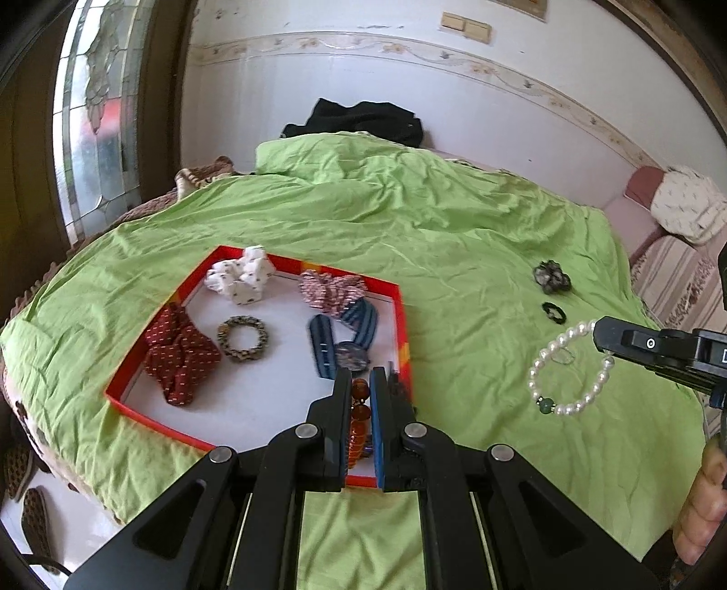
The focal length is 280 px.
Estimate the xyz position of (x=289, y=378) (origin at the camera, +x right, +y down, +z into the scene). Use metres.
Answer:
(-0.068, 0.071, 0.253)

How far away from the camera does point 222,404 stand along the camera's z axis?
212 mm

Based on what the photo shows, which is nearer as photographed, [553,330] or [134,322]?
[134,322]

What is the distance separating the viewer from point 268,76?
74.1cm

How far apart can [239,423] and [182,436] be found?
0.05 meters

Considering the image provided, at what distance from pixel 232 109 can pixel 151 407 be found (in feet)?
3.69

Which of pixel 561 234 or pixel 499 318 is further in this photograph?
pixel 561 234

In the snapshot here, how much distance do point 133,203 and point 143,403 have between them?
38.96 inches

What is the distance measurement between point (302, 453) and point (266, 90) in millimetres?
1143

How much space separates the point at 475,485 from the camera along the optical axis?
6.3 cm

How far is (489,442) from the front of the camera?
22.9 centimetres

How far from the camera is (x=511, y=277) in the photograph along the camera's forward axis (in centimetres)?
53.6

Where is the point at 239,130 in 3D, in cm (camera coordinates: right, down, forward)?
(-48.5, -68.7, 88.1)

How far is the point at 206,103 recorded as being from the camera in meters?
0.81

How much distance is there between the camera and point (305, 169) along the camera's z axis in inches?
25.66

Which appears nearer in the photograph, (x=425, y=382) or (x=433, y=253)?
(x=425, y=382)

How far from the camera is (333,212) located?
1.881ft
